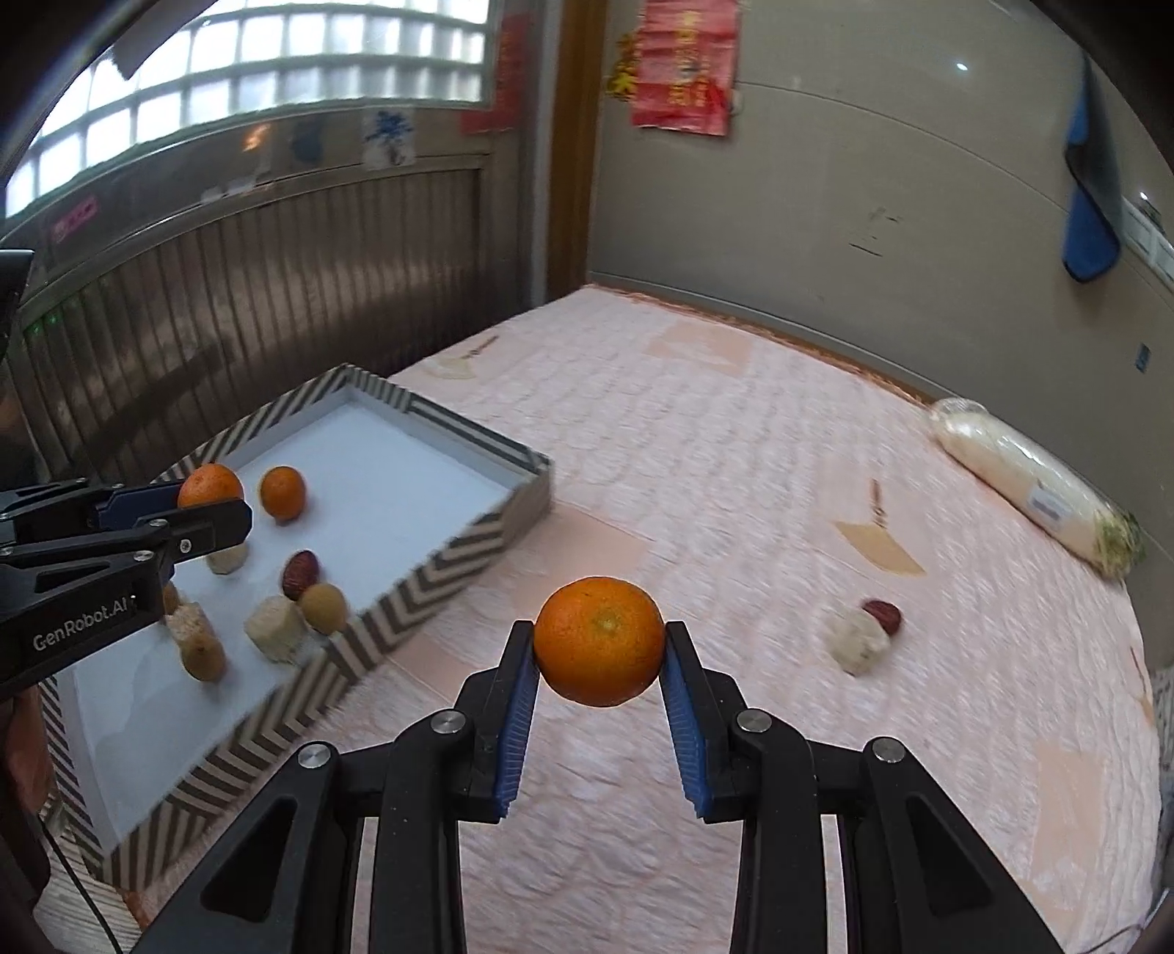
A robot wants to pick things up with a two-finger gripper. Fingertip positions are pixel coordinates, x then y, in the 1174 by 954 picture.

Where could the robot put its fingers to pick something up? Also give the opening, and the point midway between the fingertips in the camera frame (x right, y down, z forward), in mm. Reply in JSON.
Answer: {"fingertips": [[830, 603], [893, 665]], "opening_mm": 52, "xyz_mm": [148, 61, 208]}

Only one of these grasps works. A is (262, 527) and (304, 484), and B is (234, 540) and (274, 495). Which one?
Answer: A

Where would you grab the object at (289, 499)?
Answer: [[254, 526], [324, 487]]

